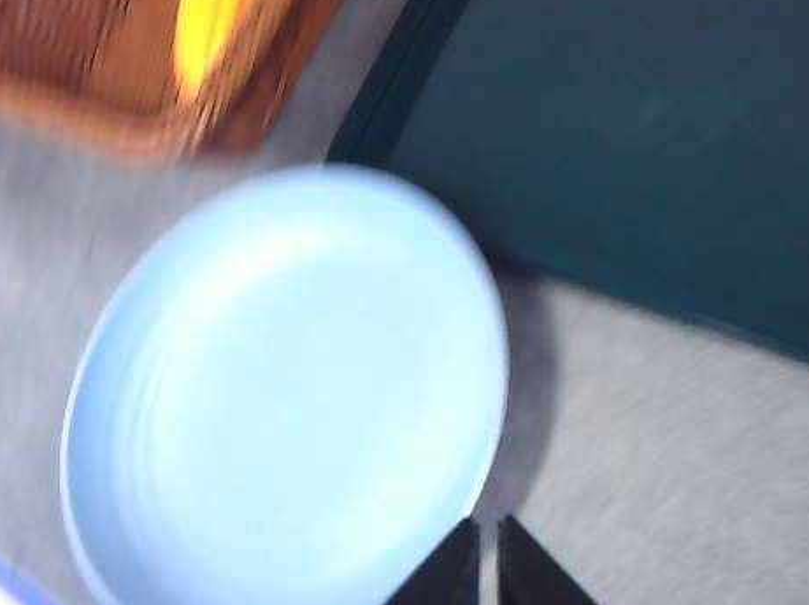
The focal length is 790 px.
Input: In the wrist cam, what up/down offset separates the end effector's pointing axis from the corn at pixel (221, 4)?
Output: Up by 8.7cm.
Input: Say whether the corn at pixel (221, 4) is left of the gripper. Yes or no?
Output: Yes.
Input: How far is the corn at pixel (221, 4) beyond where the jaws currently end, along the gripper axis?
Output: 27.4cm.
